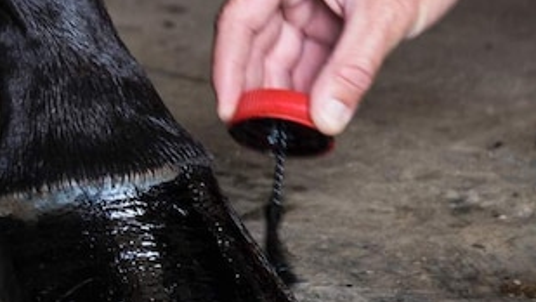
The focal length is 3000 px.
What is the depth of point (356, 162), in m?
1.732
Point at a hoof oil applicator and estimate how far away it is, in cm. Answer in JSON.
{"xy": [278, 139], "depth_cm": 143.7}
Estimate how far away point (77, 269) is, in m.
1.435
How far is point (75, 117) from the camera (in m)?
1.469
